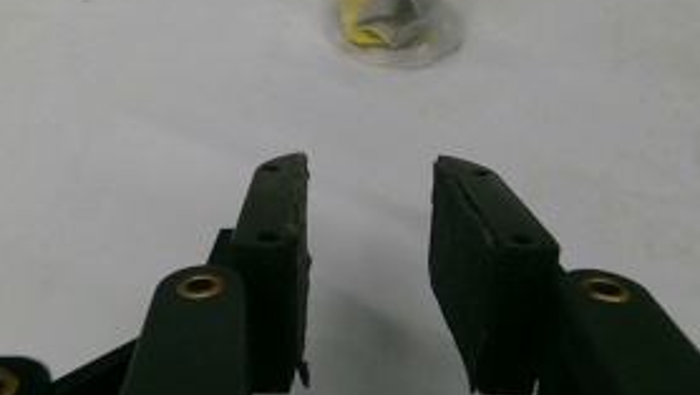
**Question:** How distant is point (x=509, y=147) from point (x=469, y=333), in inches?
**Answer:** That's roughly 3.4 inches.

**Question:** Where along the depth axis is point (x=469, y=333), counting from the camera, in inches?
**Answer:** About 3.2 inches from the camera.

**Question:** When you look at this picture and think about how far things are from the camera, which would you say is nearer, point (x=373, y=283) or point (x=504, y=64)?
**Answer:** Point (x=373, y=283), by the look of it.

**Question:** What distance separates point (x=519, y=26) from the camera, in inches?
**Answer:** Around 7.4 inches.

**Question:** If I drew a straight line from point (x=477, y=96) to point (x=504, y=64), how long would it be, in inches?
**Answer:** ~0.8 inches

